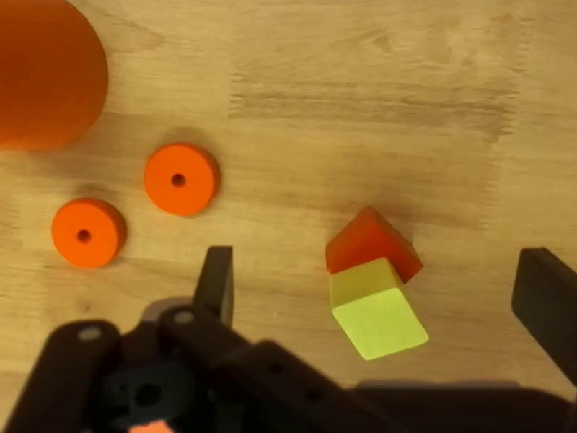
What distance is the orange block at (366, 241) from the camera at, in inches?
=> The depth is 9.5 inches.
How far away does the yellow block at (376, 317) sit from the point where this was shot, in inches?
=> It's 8.5 inches away.
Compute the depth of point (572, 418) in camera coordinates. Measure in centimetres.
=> 7.8 centimetres from the camera.
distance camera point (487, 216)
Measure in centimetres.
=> Depth: 26.7 centimetres.
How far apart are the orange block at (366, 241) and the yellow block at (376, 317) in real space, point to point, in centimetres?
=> ~3.9 centimetres
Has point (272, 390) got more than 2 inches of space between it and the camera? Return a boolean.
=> True
